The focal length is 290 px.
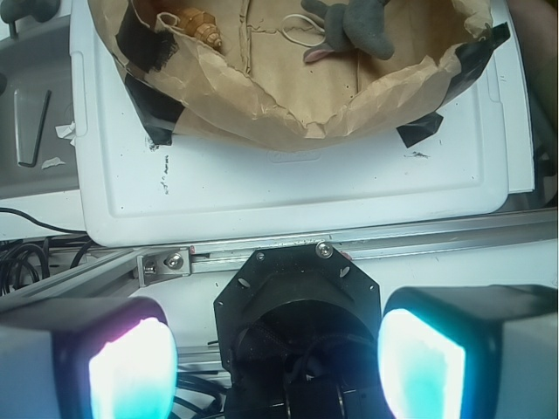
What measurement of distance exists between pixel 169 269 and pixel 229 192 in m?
0.085

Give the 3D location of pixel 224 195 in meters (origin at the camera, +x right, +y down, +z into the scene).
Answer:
(-0.037, -0.017, 0.259)

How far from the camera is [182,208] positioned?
0.256m

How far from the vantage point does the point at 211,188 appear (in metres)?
0.259

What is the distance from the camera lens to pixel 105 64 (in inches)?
10.15

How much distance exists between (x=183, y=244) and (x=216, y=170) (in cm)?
7.2

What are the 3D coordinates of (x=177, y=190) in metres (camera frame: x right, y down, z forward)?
(-0.078, -0.020, 0.257)

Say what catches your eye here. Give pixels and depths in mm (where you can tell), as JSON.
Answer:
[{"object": "gray animal", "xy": [362, 21]}, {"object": "aluminium rail", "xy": [229, 256], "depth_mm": 257}, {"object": "hex key", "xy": [41, 126]}]

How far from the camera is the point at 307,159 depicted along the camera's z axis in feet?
0.866

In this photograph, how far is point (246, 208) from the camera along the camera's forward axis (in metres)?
0.260

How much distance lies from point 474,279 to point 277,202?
20.7cm

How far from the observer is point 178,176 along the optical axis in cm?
25.7

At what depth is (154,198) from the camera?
0.255 metres

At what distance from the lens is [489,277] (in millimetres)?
270
